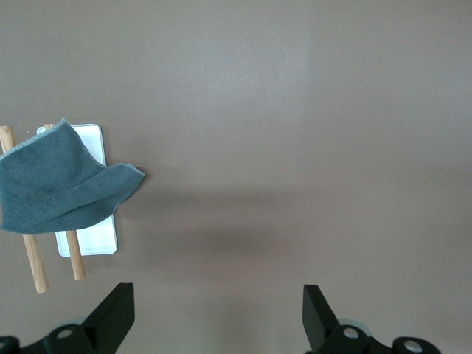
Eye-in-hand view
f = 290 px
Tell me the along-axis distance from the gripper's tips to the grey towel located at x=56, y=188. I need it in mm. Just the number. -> 253
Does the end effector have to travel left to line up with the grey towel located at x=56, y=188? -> yep
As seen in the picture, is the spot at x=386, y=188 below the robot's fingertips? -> nope
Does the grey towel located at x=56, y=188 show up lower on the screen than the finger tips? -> nope
